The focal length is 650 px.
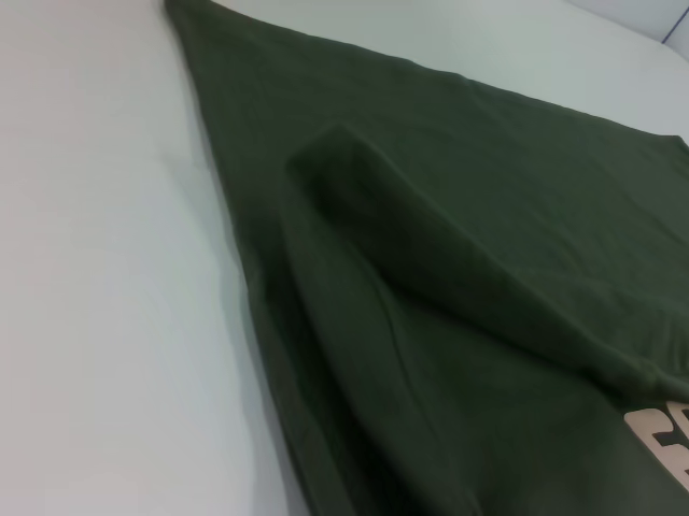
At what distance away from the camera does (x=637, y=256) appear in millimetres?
432

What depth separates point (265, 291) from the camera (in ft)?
0.844

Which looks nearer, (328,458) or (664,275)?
(328,458)

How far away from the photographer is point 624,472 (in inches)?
10.67

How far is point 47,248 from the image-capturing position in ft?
0.775

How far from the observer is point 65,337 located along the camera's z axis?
0.214 m

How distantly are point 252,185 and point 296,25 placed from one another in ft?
0.704

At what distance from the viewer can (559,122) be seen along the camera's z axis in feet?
1.825

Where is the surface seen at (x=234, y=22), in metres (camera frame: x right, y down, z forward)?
(-0.067, -0.157, 0.432)

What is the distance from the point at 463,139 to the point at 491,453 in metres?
0.259

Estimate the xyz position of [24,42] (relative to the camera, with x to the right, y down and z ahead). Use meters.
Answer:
(-0.152, -0.107, 0.321)

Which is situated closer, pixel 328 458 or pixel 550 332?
pixel 328 458

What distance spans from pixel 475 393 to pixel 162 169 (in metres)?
0.167

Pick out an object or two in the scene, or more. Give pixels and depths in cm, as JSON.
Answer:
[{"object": "shirt", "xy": [484, 215], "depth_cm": 38.6}]

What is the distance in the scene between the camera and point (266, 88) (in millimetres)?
386

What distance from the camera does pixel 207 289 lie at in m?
0.254

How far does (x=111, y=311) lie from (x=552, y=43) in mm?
656

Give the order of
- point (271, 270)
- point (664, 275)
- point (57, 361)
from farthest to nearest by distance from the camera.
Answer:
point (664, 275) → point (271, 270) → point (57, 361)
